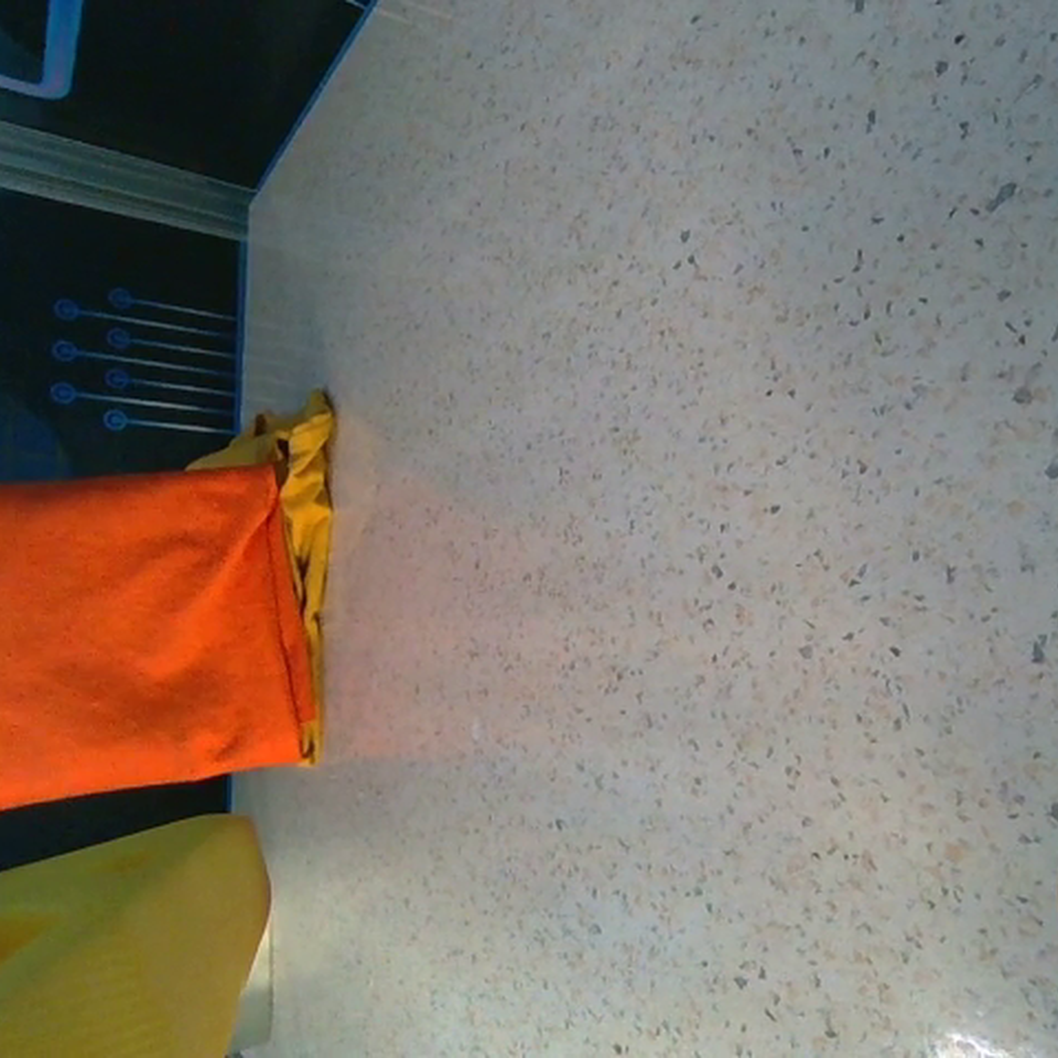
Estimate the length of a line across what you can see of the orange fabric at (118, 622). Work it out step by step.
Real size: about 17.9 cm
Endpoints: (110, 480), (128, 785)
Size in pixels = sqrt((128 - 110)^2 + (785 - 480)^2) = 306 px
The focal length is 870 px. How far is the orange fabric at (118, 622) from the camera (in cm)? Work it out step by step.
Distance = focal length * real size / size in pixels = 870 * 17.9 / 306 = 50.9 cm
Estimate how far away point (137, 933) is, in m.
0.073
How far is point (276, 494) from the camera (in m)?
0.521
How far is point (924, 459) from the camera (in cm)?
19.6
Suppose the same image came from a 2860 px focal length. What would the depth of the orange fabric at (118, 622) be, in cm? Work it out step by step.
Distance = focal length * real size / size in pixels = 2860 * 17.9 / 306 = 167.3 cm
